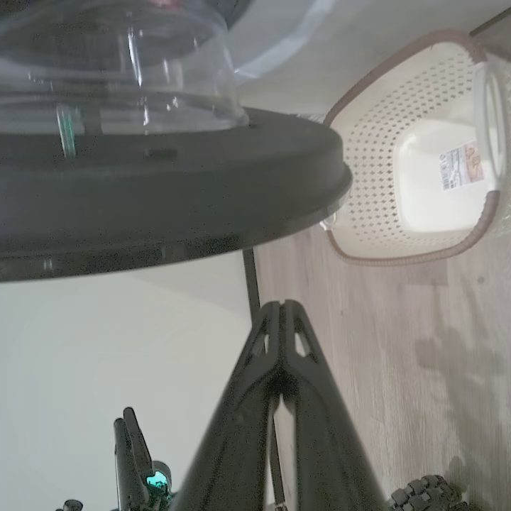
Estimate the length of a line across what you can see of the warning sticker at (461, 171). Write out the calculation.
Actual size ≈ 6.0 cm
Edges: (455, 149), (465, 185)
Apparent size = sqrt((465 - 455)^2 + (185 - 149)^2) = 37 px
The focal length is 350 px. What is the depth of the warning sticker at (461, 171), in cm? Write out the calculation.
Depth = focal length * actual size / apparent size = 350 * 6.0 / 37 = 56.8 cm
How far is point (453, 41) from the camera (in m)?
0.346
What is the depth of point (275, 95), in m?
0.552
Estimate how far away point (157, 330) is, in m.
1.154
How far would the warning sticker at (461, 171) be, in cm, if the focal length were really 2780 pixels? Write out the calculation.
Depth = focal length * actual size / apparent size = 2780 * 6.0 / 37 = 450.8 cm
